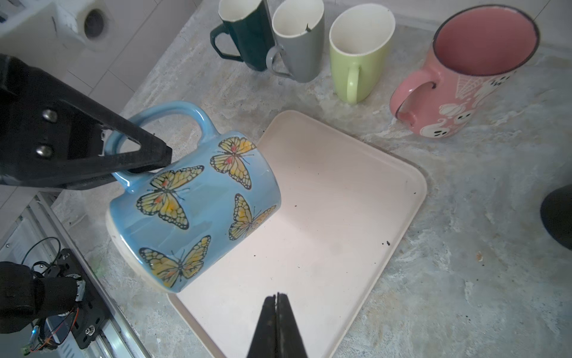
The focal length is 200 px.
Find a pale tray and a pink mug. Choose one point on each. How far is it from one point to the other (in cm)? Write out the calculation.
Pale tray: at (318, 254), depth ≈ 30.2 cm
Pink mug: at (485, 41), depth ≈ 22.9 cm
Offset across the image ≈ 30.3 cm
Depth offset = 30.2 - 22.9 = 7.3 cm
Straight-line distance = √(offset across the image² + depth offset²) = √(30.3² + 7.3²) = 31.2 cm
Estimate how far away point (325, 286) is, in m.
0.288
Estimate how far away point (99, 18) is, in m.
0.158
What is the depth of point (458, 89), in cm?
21.7
